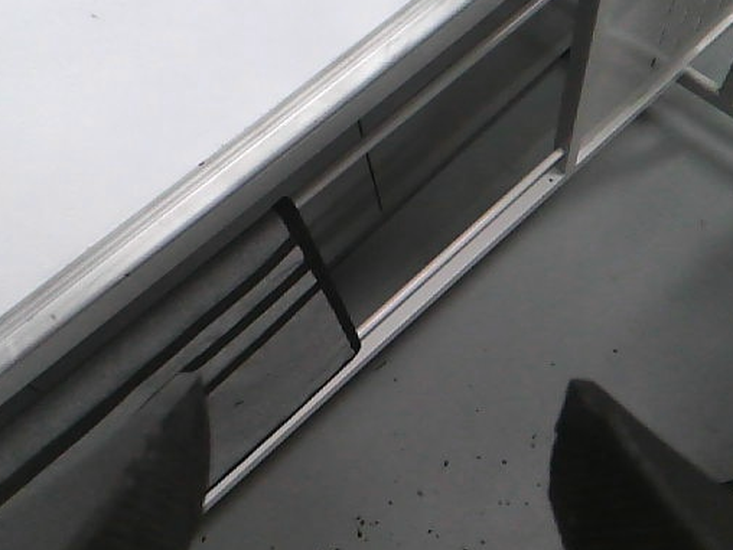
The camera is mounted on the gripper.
1. Along the viewing direction, how far away is the spot at x=194, y=387?
105mm
2. Would you say the spot at x=344, y=511 is behind the spot at x=163, y=29, depth-wise, from the camera's view?
yes
3. Work out how far the spot at x=432, y=199 is from the camera's viewpoint.
1212mm
